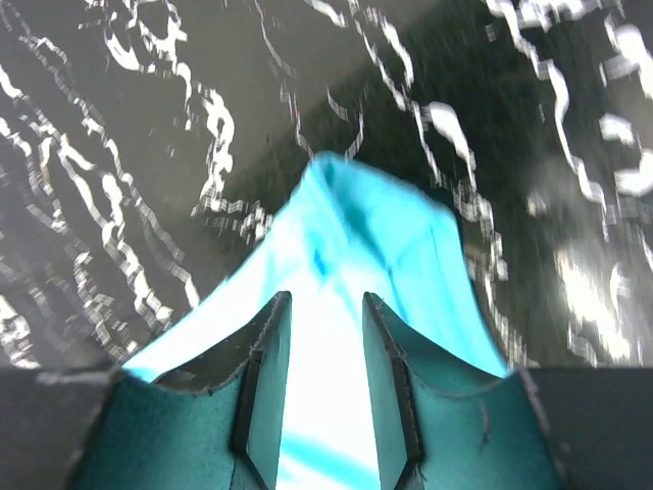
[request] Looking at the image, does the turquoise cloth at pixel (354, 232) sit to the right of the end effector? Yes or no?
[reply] Yes
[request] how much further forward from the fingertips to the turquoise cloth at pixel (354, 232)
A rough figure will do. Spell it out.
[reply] Six centimetres
